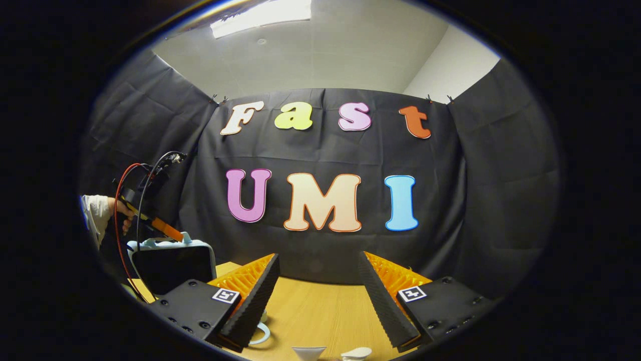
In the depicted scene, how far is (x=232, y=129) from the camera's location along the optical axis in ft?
3.093

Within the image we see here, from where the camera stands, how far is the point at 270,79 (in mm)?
2050

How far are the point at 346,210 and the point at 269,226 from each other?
39.3 cm

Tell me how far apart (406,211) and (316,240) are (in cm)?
47.7

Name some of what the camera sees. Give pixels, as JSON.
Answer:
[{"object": "suitcase", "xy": [173, 265]}, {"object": "table", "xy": [320, 311]}]

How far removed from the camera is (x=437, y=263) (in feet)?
2.066

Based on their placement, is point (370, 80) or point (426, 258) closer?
point (426, 258)

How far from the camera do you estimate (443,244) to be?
0.659 m

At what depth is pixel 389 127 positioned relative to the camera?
852 millimetres

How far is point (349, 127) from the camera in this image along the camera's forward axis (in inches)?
35.08

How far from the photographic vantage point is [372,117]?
88.8cm

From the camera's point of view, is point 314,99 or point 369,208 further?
point 314,99

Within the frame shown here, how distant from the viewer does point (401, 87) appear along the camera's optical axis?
76.85 inches

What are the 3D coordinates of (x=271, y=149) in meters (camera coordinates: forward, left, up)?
(0.867, 0.281, 0.229)

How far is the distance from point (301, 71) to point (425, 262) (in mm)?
2926

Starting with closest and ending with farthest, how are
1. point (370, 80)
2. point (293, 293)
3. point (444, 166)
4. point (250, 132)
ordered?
1. point (293, 293)
2. point (444, 166)
3. point (250, 132)
4. point (370, 80)

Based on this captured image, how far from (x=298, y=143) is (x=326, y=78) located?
6.711ft

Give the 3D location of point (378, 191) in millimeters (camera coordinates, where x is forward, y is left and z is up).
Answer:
(771, -293, -39)
